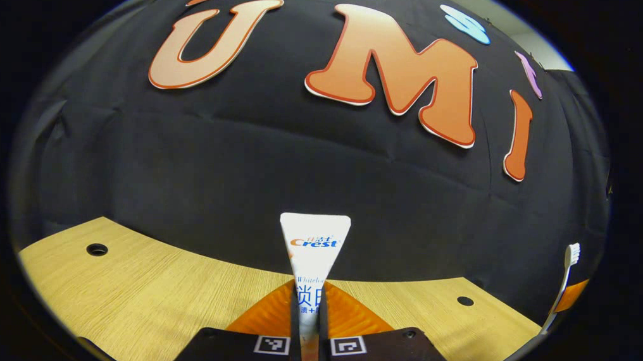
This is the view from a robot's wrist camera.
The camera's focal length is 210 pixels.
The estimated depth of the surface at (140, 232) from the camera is 15 in.
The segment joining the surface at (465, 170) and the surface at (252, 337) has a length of 21 in.
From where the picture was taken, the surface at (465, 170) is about 16 in away.
